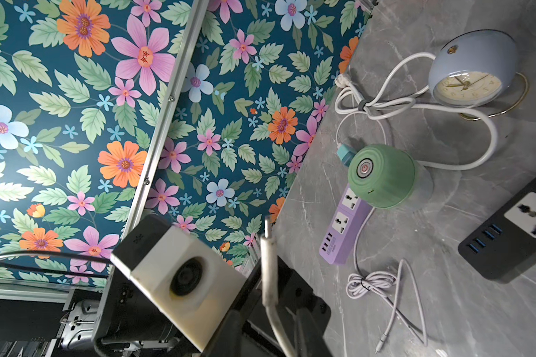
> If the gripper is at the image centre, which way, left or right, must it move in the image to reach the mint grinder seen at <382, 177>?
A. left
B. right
B
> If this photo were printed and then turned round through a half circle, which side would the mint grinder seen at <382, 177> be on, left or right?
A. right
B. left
B
